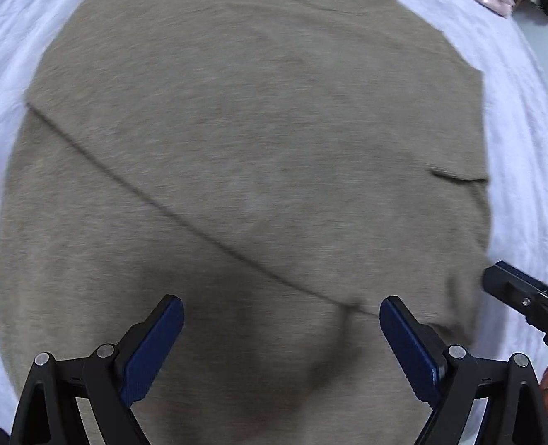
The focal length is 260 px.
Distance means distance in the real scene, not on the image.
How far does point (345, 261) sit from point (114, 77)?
197 millimetres

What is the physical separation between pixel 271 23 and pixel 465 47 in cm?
28.6

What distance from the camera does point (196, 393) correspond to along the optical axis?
4.70 inches

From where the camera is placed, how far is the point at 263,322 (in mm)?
133

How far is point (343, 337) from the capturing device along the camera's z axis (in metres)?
0.142

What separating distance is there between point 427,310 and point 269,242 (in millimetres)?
131

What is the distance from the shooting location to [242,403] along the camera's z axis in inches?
4.89

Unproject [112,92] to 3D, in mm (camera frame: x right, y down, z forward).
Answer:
(-108, -86, 129)

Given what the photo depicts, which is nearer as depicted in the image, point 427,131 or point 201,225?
point 201,225

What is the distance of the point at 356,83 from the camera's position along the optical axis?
0.545 feet

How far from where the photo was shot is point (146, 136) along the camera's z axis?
0.435ft

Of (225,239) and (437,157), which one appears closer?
(225,239)

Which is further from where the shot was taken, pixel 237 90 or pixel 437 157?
pixel 437 157

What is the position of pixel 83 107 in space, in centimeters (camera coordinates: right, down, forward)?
(-12.9, -7.8, 12.4)

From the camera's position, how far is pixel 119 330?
0.115m

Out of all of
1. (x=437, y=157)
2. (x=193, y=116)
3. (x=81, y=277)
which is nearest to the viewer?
(x=81, y=277)

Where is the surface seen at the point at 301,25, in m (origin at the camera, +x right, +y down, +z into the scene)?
(0.021, -0.161, 0.162)

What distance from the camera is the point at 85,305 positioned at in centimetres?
11.2

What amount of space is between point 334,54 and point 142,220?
0.181 metres

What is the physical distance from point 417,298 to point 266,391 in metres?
0.121

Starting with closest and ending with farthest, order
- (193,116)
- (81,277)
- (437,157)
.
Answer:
(81,277), (193,116), (437,157)

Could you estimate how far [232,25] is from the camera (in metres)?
0.150

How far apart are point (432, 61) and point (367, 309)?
0.252m
